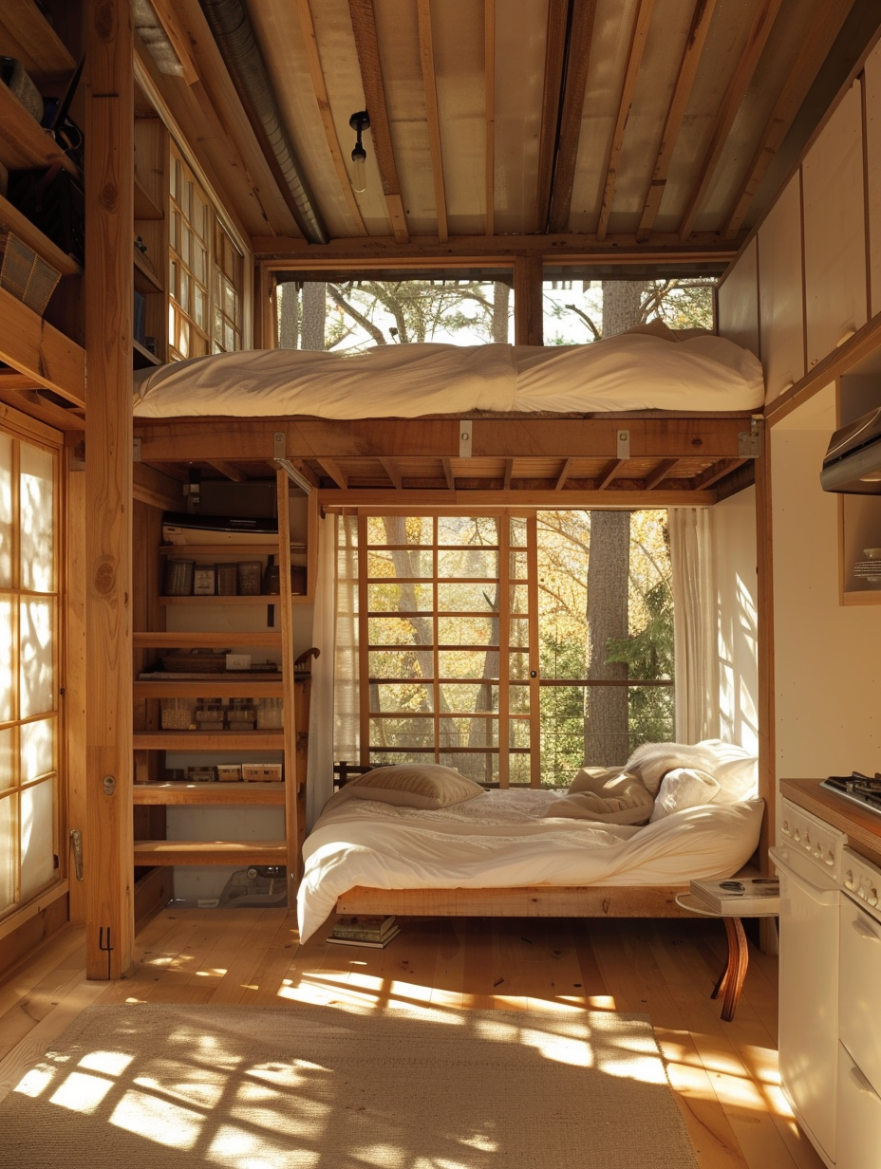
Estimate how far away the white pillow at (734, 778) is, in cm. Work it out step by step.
Edges: (745, 754), (745, 801)
True span ≈ 21.6 cm
Span in pixels = 801 − 754 = 47 px
Focal length ≈ 920 px
Depth = focal length × true span ÷ span in pixels = 920 × 21.6 ÷ 47 = 422.8 cm
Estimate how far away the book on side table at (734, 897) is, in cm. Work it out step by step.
Edges: (691, 893), (779, 891)
True span ≈ 30.3 cm
Span in pixels = √((779 − 691)² + (893 − 891)²) = 88 px
Depth = focal length × true span ÷ span in pixels = 920 × 30.3 ÷ 88 = 316.8 cm
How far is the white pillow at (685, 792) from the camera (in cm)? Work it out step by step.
Edges: (652, 810), (720, 787)
True span ≈ 32.1 cm
Span in pixels = √((720 − 652)² + (810 − 787)²) = 72 px
Depth = focal length × true span ÷ span in pixels = 920 × 32.1 ÷ 72 = 410.2 cm
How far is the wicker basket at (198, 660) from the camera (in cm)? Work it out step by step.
Edges: (161, 661), (225, 661)
True span ≈ 34.1 cm
Span in pixels = 225 − 161 = 64 px
Depth = focal length × true span ÷ span in pixels = 920 × 34.1 ÷ 64 = 490.2 cm
